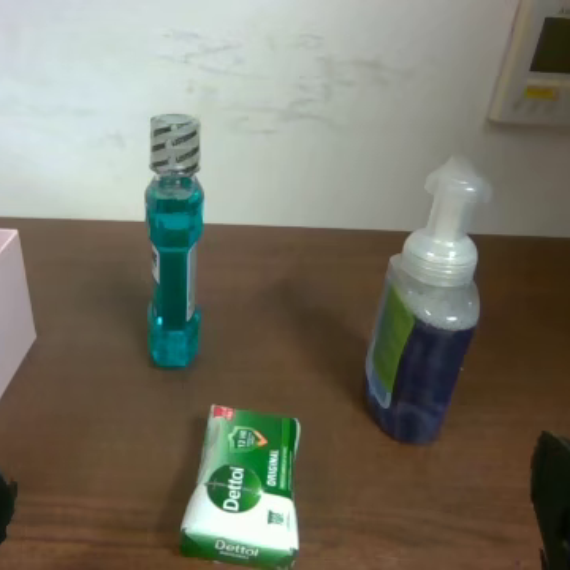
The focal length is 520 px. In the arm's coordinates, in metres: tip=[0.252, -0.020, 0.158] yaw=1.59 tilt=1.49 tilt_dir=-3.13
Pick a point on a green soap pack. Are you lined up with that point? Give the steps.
Green soap pack: pixel (239, 523)
Going straight down, the gripper lands: below the picture
Offset right in the picture: about 0.006 m
Offset up in the picture: about 0.091 m
Picture right, in the arm's axes = (cos(yaw), sin(yaw)) = (cos(1.59), sin(1.59)) = (-0.019, 1.000)
Picture up, in the arm's axes = (-sin(yaw), cos(yaw)) = (-1.000, -0.019)
Move = offset right * picture right + offset up * picture up = 0.006 * (-0.019, 1.000) + 0.091 * (-1.000, -0.019) = (-0.091, 0.004) m
New position = tip + move = (0.252, -0.020) + (-0.091, 0.004) = (0.161, -0.016) m
Distance to move = sqrt((-0.091)^2 + 0.004^2) = 0.091 m
Lined up (within 0.02 m)? 0.091 >= 0.02, so no
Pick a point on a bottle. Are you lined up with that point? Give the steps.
Bottle: pixel (429, 307)
Going straight down, the gripper lands: below the picture
Offset right in the picture: about 0.111 m
Offset up in the picture: about 0.186 m
Picture right, in the arm's axes = (cos(yaw), sin(yaw)) = (cos(1.59), sin(1.59)) = (-0.019, 1.000)
Picture up, in the arm's axes = (-sin(yaw), cos(yaw)) = (-1.000, -0.019)
Move = offset right * picture right + offset up * picture up = 0.111 * (-0.019, 1.000) + 0.186 * (-1.000, -0.019) = (-0.188, 0.107) m
New position = tip + move = (0.252, -0.020) + (-0.188, 0.107) = (0.064, 0.087) m
Distance to move = sqrt((-0.188)^2 + 0.107^2) = 0.216 m
Lined up (within 0.02 m)? 0.216 >= 0.02, so no
